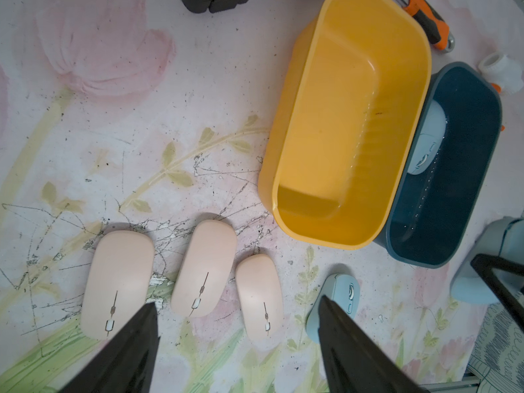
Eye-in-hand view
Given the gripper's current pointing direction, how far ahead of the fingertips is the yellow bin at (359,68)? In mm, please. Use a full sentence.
Measured along the approach axis, the fingertips are short of the yellow bin at (359,68) by 269mm.

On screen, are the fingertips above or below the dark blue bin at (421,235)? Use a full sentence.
In the photo, the fingertips are below the dark blue bin at (421,235).

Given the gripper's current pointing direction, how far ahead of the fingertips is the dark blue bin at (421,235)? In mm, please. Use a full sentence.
Measured along the approach axis, the fingertips are short of the dark blue bin at (421,235) by 230mm.

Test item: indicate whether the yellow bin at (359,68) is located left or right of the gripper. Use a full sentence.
In the photo, the yellow bin at (359,68) is found to the right of the gripper.

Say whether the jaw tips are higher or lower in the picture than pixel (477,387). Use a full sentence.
In the picture, the jaw tips appear higher than pixel (477,387).

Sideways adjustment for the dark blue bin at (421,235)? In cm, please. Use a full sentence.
Seen from the wrist camera, the dark blue bin at (421,235) is offset from the fingertips by 29.8cm to the right.

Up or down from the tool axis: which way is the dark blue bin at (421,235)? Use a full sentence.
In the tool frame, pointing straight at the dark blue bin at (421,235) requires the gripper to move down.

